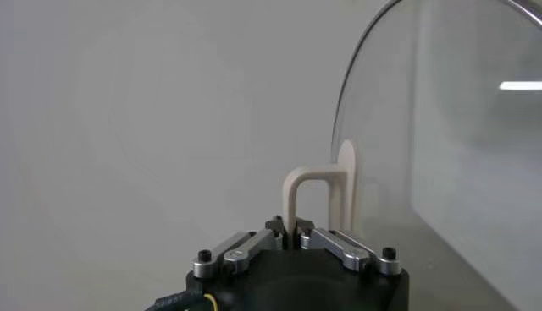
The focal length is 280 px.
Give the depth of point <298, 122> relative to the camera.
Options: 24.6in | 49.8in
24.6in
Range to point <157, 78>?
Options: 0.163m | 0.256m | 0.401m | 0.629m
0.629m
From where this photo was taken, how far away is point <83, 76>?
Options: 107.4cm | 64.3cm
64.3cm
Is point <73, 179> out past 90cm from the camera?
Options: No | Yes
No
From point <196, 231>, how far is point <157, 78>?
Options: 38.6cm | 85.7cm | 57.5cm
38.6cm
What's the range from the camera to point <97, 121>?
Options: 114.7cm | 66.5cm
66.5cm
